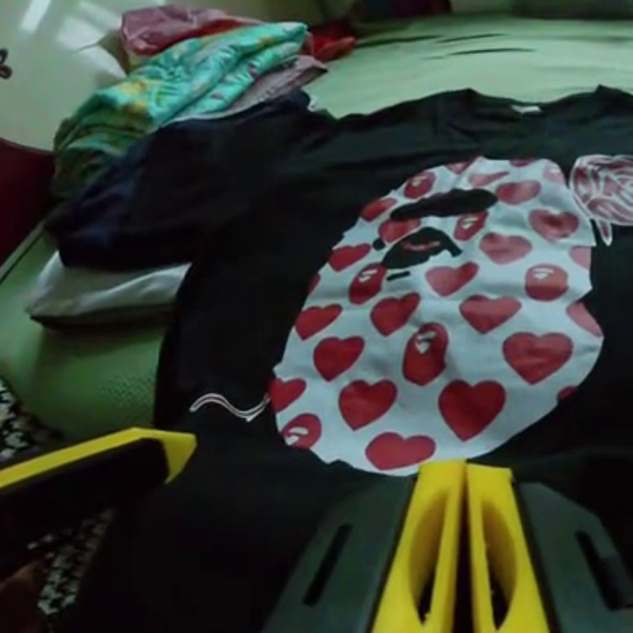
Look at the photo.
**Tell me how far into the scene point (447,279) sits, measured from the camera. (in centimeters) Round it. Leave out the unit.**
33

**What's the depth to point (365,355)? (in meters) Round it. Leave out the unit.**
0.32

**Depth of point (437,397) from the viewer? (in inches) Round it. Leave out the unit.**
10

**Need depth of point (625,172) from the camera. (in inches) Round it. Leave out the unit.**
14

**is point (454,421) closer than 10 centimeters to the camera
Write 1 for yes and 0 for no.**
0

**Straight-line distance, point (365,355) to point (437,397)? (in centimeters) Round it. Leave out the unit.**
7

